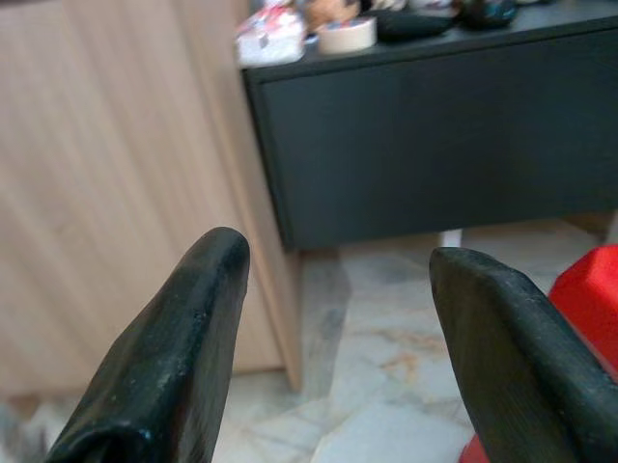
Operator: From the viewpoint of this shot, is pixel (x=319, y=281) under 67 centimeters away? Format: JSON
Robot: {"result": false}
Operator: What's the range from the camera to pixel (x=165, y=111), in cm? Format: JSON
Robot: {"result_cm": 45.3}
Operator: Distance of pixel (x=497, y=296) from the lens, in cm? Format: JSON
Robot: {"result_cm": 7.2}
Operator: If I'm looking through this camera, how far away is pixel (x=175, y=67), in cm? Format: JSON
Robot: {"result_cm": 42.5}
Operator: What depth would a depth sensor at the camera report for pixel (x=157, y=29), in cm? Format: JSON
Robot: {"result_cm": 40.4}
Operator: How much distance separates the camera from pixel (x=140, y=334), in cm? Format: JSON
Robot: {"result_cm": 6.1}
